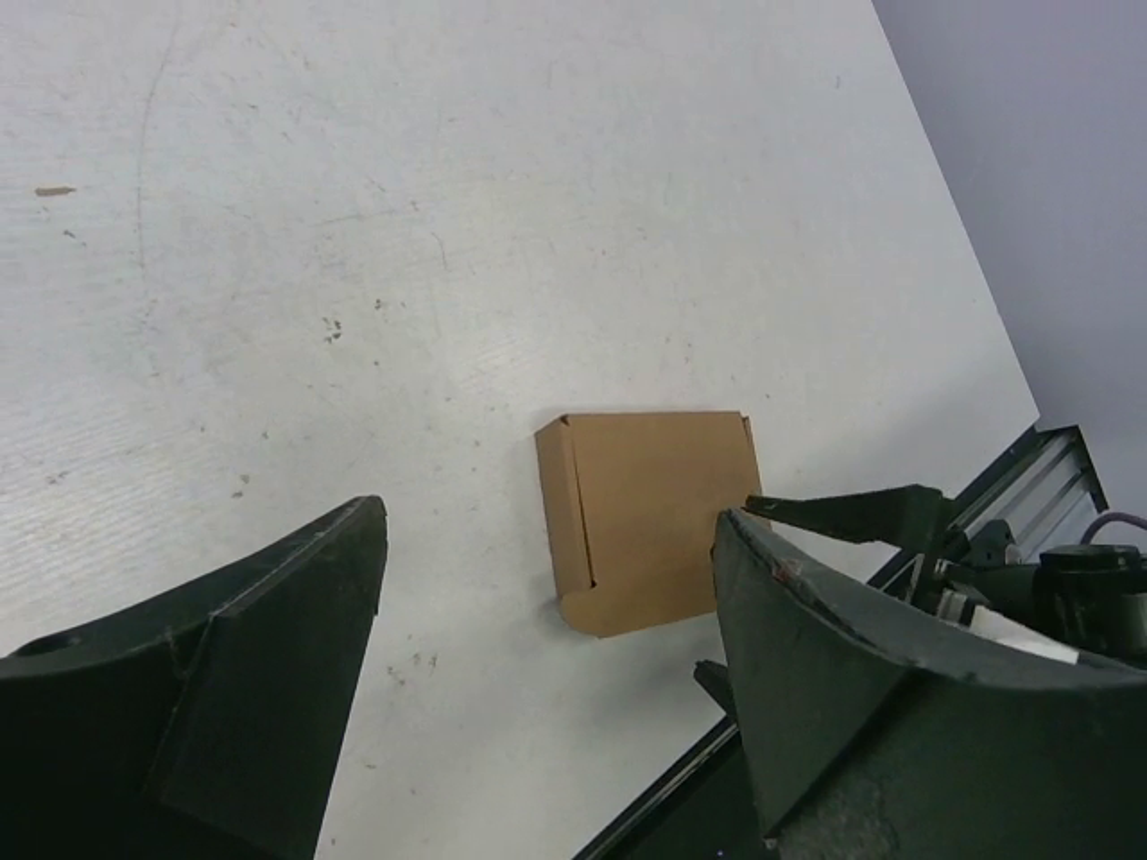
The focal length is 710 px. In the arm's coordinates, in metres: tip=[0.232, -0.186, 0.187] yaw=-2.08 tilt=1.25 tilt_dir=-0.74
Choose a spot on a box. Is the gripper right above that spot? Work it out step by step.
Box: pixel (638, 484)
Going straight down, the gripper lands at: (325, 578)
Offset right in the image ≈ 0.142 m
Offset up in the image ≈ 0.054 m
Image right, in the arm's axes = (cos(yaw), sin(yaw)) = (cos(-2.08), sin(-2.08)) = (-0.487, -0.873)
Image up, in the arm's axes = (-sin(yaw), cos(yaw)) = (0.873, -0.487)
Move = offset right × image right + offset up × image up = 0.142 × (-0.487, -0.873) + 0.054 × (0.873, -0.487) = (-0.022, -0.150) m
Target = tip + move = (0.232, -0.186) + (-0.022, -0.150) = (0.210, -0.336) m
Length of the move = √((-0.022)² + (-0.150)²) = 0.152 m
Lined up (within 0.02 m)? 0.152 ≥ 0.02, so no
